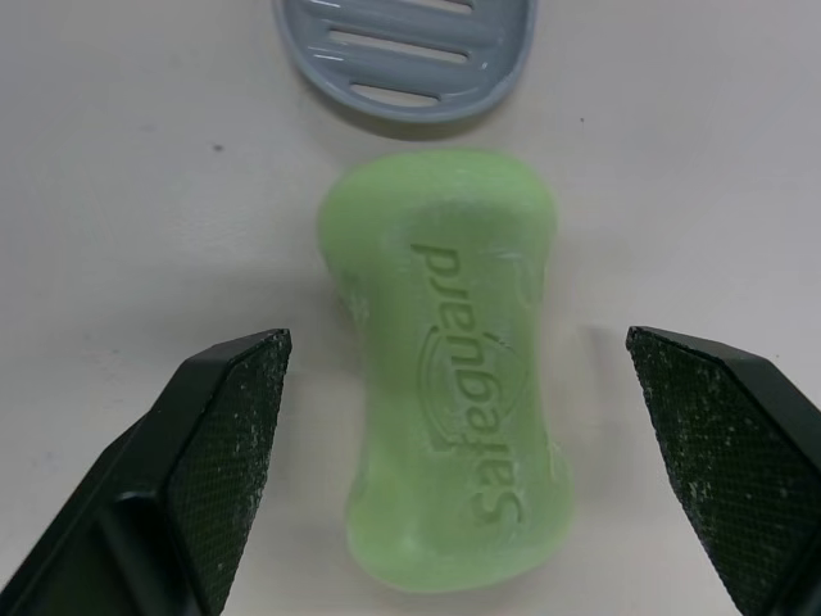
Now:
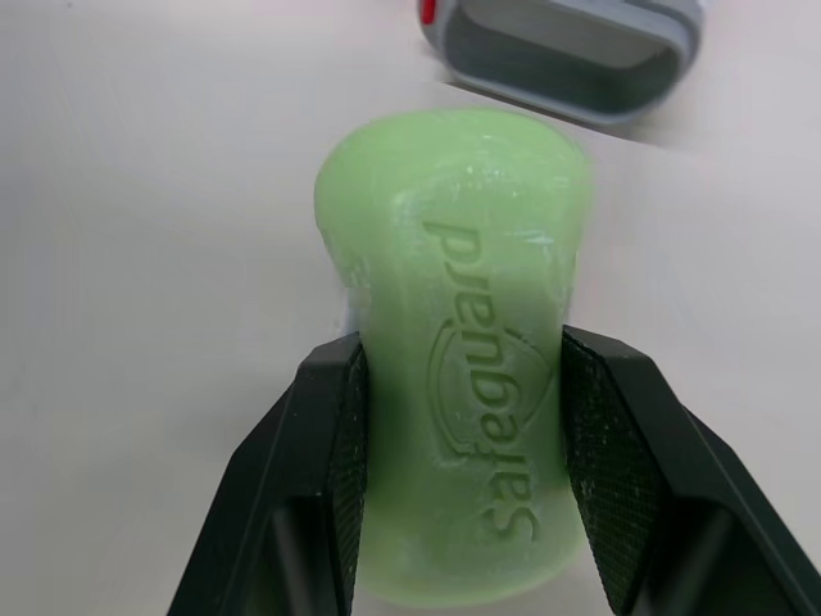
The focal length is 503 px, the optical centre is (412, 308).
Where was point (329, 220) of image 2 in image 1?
moved
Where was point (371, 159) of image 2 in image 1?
moved
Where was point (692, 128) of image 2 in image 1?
out of view
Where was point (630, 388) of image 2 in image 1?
on the gripper
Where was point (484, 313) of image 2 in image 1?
moved
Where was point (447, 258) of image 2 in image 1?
moved
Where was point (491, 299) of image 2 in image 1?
moved
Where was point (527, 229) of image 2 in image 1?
moved
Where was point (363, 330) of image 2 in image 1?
moved
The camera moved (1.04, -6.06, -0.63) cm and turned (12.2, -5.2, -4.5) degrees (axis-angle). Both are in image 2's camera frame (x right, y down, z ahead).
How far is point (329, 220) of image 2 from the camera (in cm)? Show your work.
Match in image 1: it moved, so can't triangulate
Depth: about 9.2 cm
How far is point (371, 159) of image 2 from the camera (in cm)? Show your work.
Match in image 1: it moved, so can't triangulate
Depth: about 9.1 cm
